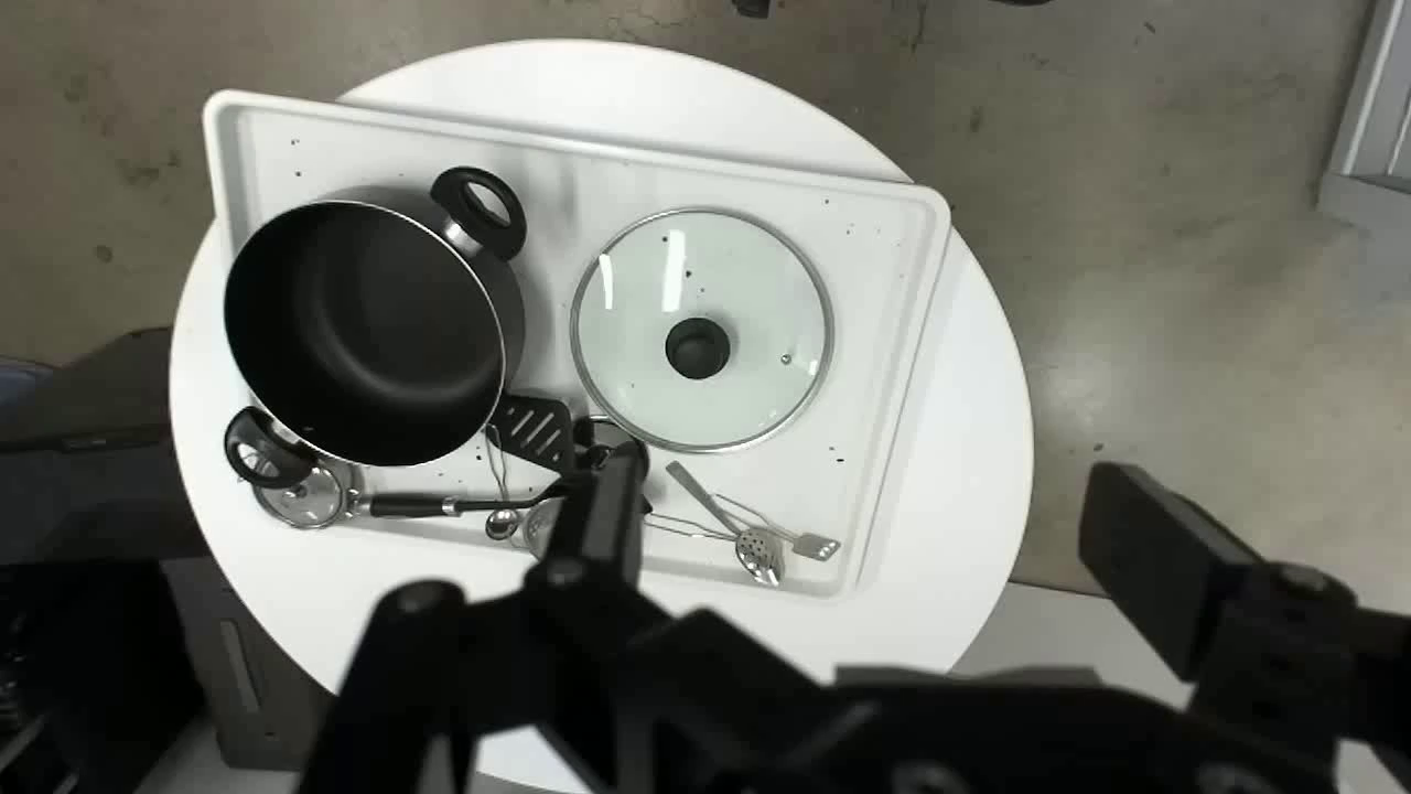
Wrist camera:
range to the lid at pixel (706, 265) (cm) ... 74.2
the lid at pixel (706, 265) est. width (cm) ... 24.8
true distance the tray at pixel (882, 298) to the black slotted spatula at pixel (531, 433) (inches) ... 14.5
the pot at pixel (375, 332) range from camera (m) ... 0.809
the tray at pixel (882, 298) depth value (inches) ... 28.9
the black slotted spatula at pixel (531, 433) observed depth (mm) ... 814
